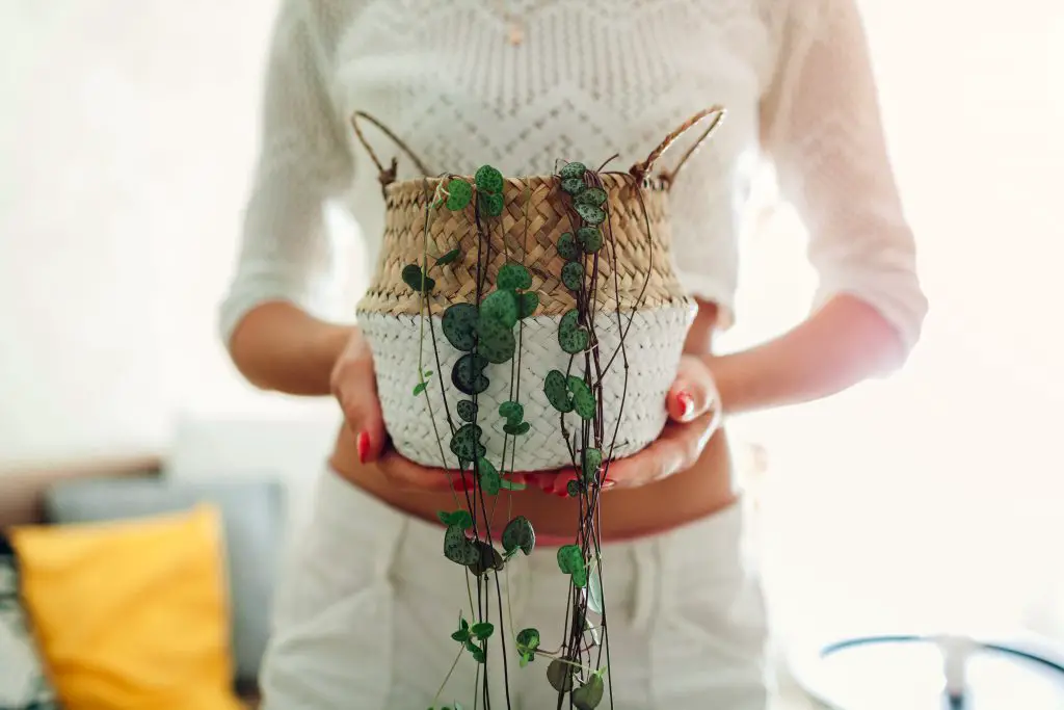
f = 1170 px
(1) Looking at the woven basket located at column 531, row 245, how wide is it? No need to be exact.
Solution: In reality, the woven basket located at column 531, row 245 is 200 millimetres wide.
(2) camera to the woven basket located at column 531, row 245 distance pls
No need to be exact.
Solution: The woven basket located at column 531, row 245 is at a depth of 710 millimetres.
